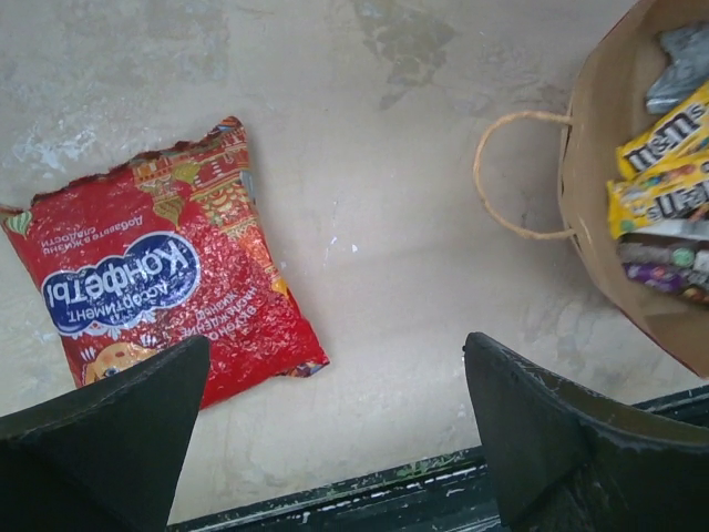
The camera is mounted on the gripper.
**Question:** I want the one farther from the camera, the spot at pixel (361, 336) or the paper bag seen at (587, 145). Tell me briefly.
**Answer:** The spot at pixel (361, 336).

**Question:** Find the distance between the silver foil packet seen at (681, 61) and the camera. Tell me briefly.
**Answer:** It's about 34.9 cm away.

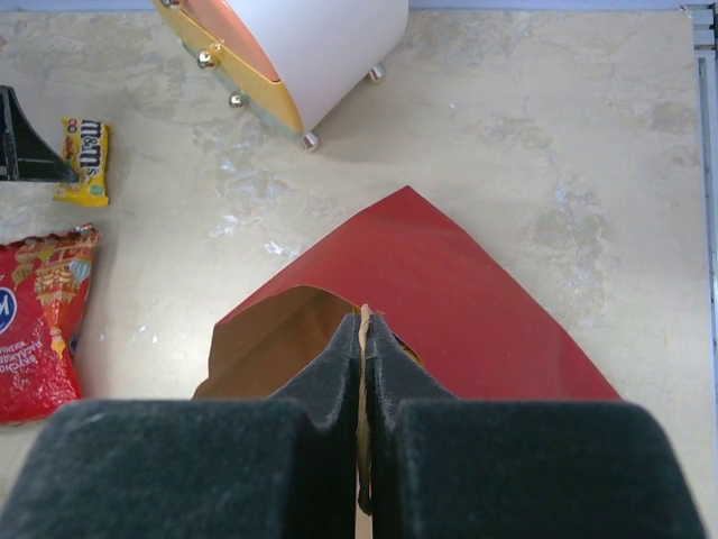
**Question:** I want the one farther from the camera, the spot at pixel (6, 188) or the spot at pixel (564, 182). Tell me briefly.
**Answer:** The spot at pixel (6, 188).

**Question:** Find the distance between the spot at pixel (6, 224) and the camera. Tell me briefly.
**Answer:** It's about 59.2 cm away.

